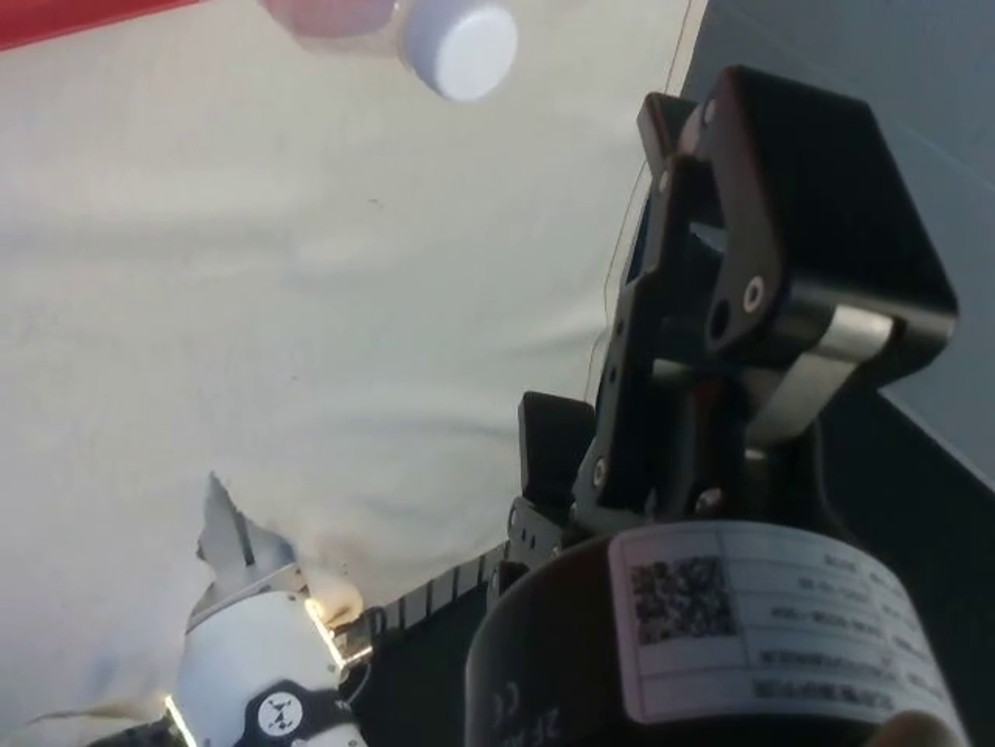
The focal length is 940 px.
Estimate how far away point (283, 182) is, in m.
0.578
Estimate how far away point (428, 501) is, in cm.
99.0
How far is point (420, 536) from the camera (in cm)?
103.4
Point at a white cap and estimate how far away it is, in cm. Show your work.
Pixel: (460, 42)
Edge pixels: (404, 51), (515, 51)
Apparent size = 515 - 404 = 111 px
Physical size ≈ 3.3 cm
Distance = focal length · physical size / apparent size = 940 · 3.3 / 111 = 27.9 cm
